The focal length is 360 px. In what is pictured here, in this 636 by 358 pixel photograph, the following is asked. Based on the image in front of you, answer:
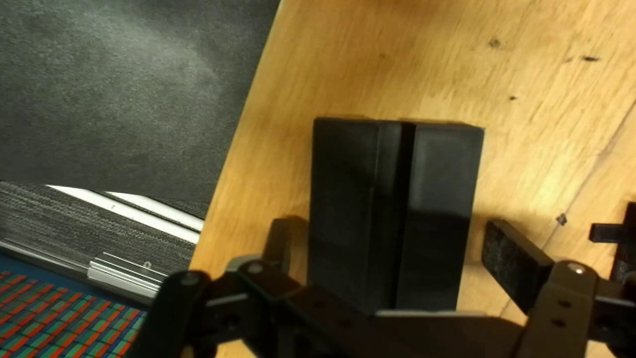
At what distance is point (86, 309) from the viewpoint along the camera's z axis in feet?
3.117

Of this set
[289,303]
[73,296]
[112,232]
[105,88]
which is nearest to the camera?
[289,303]

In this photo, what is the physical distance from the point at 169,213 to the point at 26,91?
0.884 metres

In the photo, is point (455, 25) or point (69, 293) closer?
point (455, 25)

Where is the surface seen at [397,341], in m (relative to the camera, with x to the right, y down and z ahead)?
(0.017, 0.034, 0.078)

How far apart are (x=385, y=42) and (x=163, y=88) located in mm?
152

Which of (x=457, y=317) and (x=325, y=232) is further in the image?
(x=325, y=232)

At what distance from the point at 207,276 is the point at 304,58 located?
8.7 cm

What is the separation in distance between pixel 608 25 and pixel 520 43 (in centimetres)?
3.1

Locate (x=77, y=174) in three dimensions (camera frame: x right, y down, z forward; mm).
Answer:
(-164, -5, 247)

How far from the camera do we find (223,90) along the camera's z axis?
0.226m

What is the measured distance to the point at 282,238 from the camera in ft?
0.444

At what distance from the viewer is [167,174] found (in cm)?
24.3

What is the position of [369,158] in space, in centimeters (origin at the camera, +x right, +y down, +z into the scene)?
(1.9, -0.9, 13.6)

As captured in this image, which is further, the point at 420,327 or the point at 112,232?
the point at 112,232

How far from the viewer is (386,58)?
0.140 meters

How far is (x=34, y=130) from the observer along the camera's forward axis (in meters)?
0.239

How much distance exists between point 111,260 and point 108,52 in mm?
1076

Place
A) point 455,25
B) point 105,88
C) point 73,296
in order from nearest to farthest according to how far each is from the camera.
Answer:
point 455,25 → point 105,88 → point 73,296

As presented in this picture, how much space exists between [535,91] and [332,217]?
0.093 m

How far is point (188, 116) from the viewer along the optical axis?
231 mm

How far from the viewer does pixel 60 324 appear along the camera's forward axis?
2.854ft

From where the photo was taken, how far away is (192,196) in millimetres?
246
